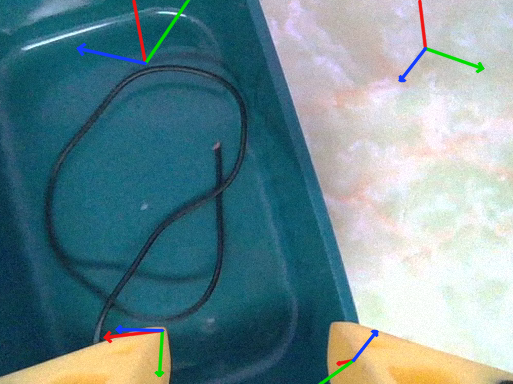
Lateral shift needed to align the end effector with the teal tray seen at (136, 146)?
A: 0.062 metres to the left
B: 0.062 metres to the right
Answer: A: 0.062 metres to the left
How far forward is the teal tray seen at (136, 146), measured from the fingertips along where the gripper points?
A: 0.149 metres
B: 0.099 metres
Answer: A: 0.149 metres
